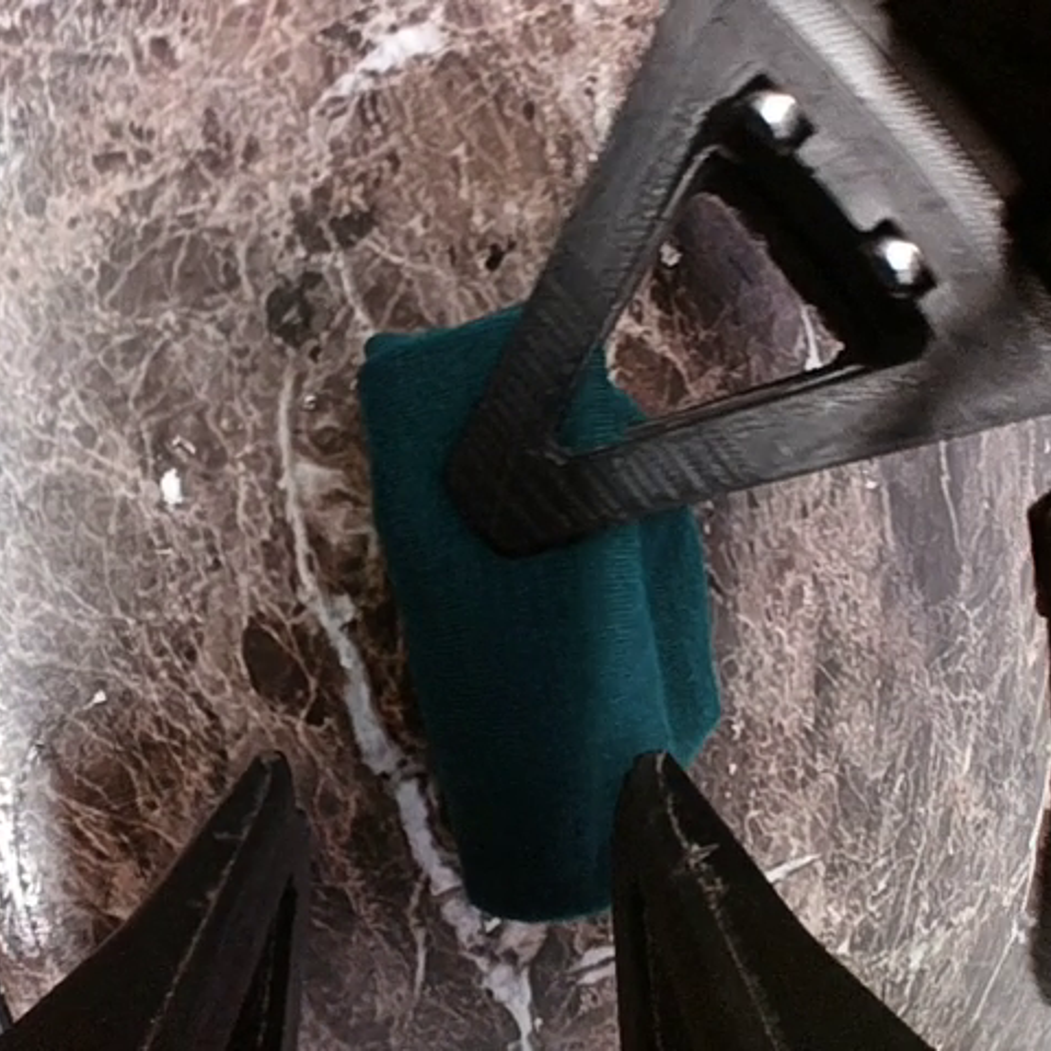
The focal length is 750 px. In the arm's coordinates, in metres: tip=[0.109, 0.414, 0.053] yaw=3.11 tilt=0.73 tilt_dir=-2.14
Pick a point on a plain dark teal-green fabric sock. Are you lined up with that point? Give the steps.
Plain dark teal-green fabric sock: at (559, 662)
Spot straight below the gripper: (356, 711)
Offset right in the picture ~ 0.021 m
Offset up in the picture ~ 0.012 m
Picture right, in the arm's axes = (cos(yaw), sin(yaw)) = (cos(3.11), sin(3.11)) = (-1.000, 0.032)
Picture up, in the arm's axes = (-sin(yaw), cos(yaw)) = (-0.032, -1.000)
Move = offset right * picture right + offset up * picture up = 0.021 * (-1.000, 0.032) + 0.012 * (-0.032, -1.000) = (-0.021, -0.011) m
Target = tip + move = (0.109, 0.414) + (-0.021, -0.011) = (0.088, 0.403) m
Length of the move = sqrt((-0.021)**2 + (-0.011)**2) = 0.024 m
Lined up (within 0.02 m)? 0.024 >= 0.02, so no
